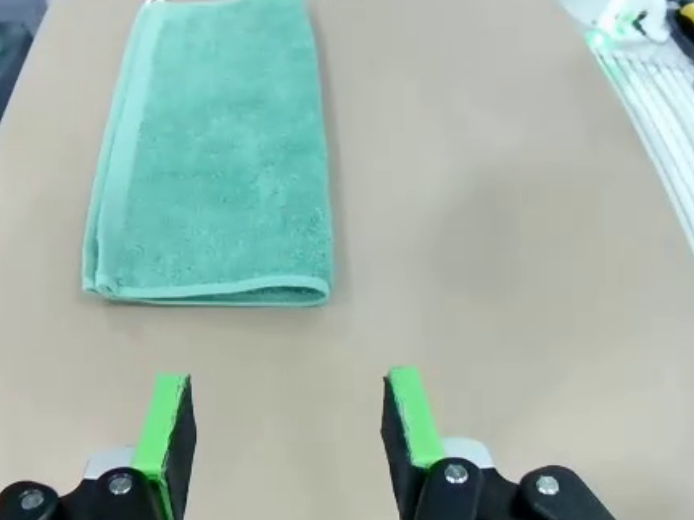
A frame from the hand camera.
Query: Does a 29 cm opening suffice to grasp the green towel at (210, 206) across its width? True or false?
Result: True.
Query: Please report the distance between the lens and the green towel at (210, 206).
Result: Around 16.3 in.
